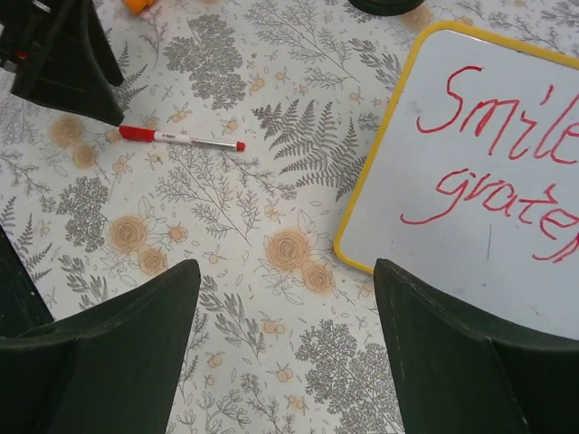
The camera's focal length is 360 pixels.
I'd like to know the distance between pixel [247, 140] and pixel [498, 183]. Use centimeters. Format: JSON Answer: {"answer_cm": 24.8}
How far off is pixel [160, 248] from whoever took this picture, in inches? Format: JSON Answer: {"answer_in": 14.6}
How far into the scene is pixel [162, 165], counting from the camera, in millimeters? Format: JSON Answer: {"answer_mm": 391}
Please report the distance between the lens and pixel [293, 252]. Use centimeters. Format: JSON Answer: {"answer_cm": 36.5}
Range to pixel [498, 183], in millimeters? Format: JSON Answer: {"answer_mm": 273}
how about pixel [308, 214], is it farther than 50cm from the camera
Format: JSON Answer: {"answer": false}
